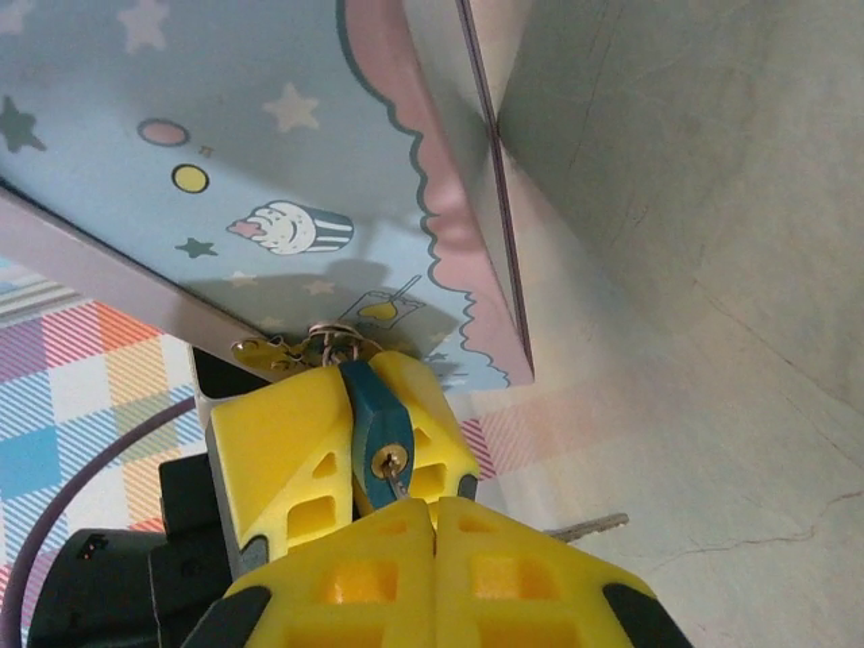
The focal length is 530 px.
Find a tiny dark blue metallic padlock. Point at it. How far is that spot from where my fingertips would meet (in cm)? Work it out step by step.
Where the fingertips would meet: at (434, 525), depth ≈ 9.3 cm
Tiny dark blue metallic padlock: at (375, 429), depth ≈ 10.4 cm
Forward = object depth - fingertip depth = 10.4 - 9.3 = 1.1 cm
Right of the fingertips ≈ -1.1 cm
Down from the fingertips ≈ -1.5 cm
Total distance = √(forward² + right² + down²) = √(1.1² + (-1.1)² + (-1.5)²) = 2.2 cm
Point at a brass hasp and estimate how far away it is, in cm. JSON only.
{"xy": [285, 351], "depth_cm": 12.9}
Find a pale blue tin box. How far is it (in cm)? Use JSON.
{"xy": [272, 135], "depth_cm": 7.4}
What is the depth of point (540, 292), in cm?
25.3
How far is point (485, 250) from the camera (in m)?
0.108
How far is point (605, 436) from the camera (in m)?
0.222
